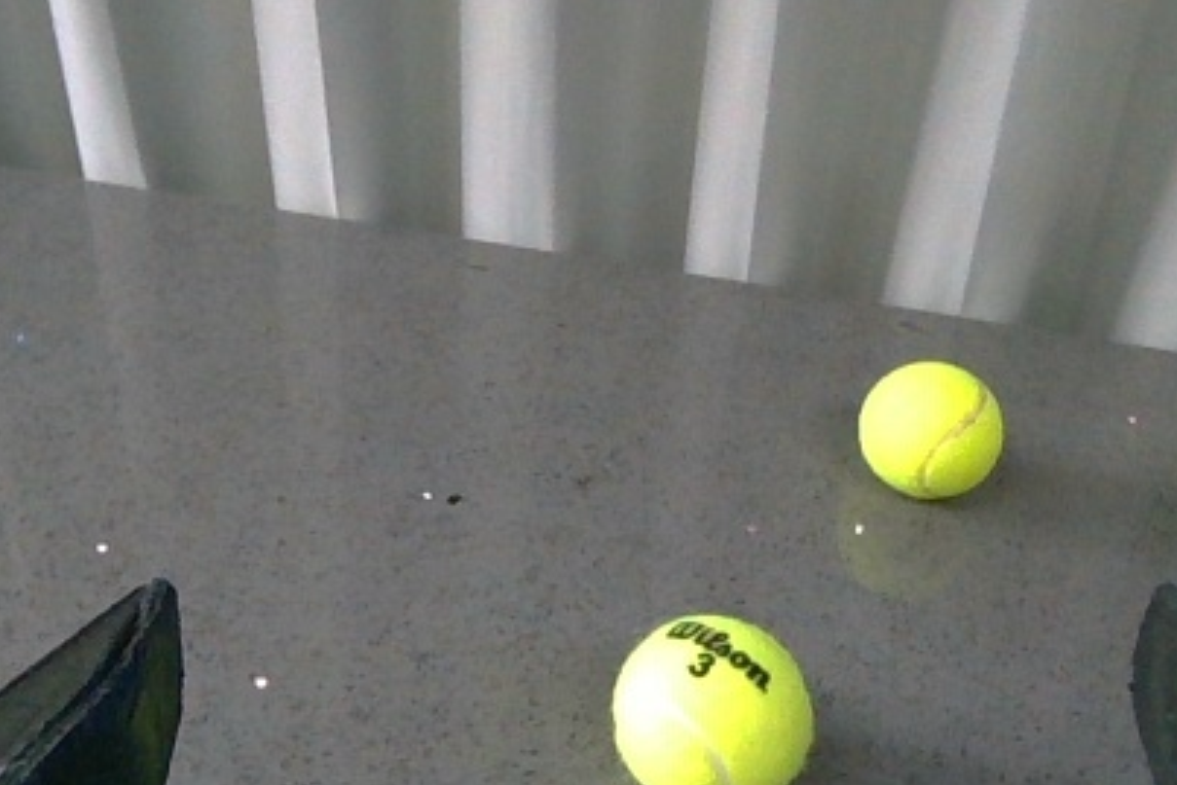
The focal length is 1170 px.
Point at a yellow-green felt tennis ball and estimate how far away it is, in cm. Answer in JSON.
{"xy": [714, 719], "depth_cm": 37.5}
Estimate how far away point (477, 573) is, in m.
0.503
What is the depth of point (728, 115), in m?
0.700
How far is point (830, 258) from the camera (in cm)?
74.4
